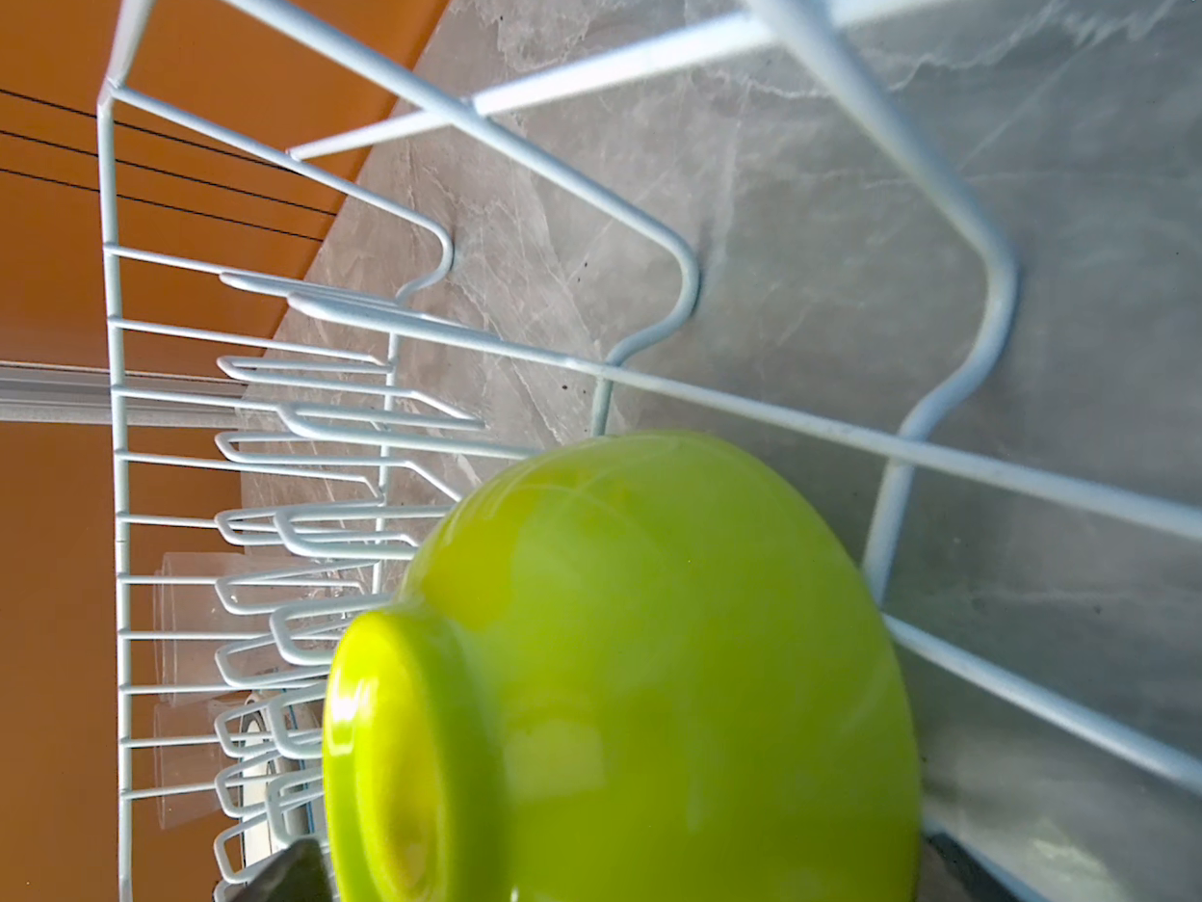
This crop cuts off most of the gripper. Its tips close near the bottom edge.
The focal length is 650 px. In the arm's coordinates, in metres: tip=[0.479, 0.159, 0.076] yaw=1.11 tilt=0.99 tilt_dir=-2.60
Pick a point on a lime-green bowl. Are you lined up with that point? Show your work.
Lime-green bowl: pixel (625, 754)
Going straight down, the gripper lands at: (611, 873)
Error right in the picture ≈ 0.010 m
Error up in the picture ≈ 0.021 m
Picture right, in the arm's axes = (cos(yaw), sin(yaw)) = (cos(1.11), sin(1.11)) = (0.445, 0.896)
Picture up, in the arm's axes = (-sin(yaw), cos(yaw)) = (-0.896, 0.445)
Move = error right × picture right + error up × picture up = 0.010 × (0.445, 0.896) + 0.021 × (-0.896, 0.445) = (-0.014, 0.018) m
Target = tip + move = (0.479, 0.159) + (-0.014, 0.018) = (0.465, 0.177) m
Length of the move = √((-0.014)² + 0.018²) = 0.023 m
Lined up (within 0.02 m)? 0.023 ≥ 0.02, so no
